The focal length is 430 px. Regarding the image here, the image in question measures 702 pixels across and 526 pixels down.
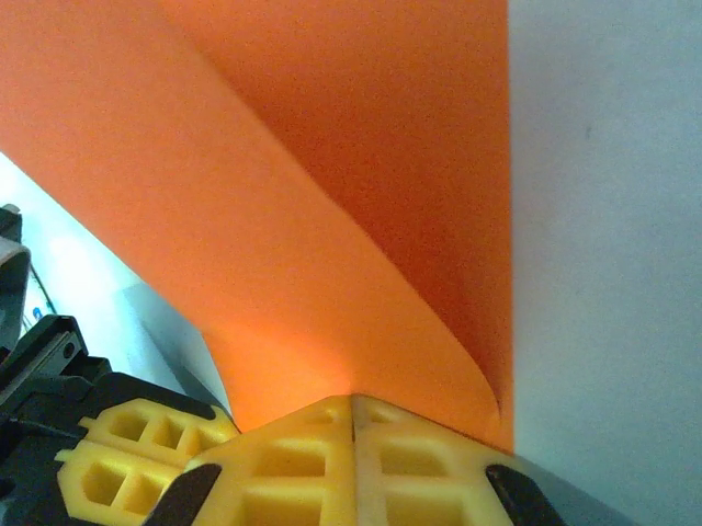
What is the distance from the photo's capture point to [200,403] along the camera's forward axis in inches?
5.88

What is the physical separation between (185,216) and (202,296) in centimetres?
2.6

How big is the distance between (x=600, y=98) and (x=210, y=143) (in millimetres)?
71

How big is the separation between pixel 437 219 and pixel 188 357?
0.133m

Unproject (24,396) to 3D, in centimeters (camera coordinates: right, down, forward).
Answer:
(-9.9, 4.1, 13.0)

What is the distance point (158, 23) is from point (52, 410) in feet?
0.374

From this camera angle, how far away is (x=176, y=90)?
8.7 centimetres

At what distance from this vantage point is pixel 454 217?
0.197ft

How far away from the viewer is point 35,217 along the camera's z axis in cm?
29.8

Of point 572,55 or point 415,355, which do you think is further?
point 415,355

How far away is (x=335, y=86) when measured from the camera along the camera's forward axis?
0.065 metres

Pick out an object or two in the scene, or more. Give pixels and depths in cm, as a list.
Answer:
- sheet (274, 186): 8.3 cm

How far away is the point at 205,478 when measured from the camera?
6.0cm

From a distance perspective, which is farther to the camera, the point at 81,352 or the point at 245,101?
the point at 81,352

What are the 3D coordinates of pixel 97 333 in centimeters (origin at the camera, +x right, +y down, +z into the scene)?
(-16.3, 4.6, 27.6)

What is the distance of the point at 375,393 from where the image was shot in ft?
0.282

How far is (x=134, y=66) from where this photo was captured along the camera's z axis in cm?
9.0

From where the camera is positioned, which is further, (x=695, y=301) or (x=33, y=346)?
(x=33, y=346)
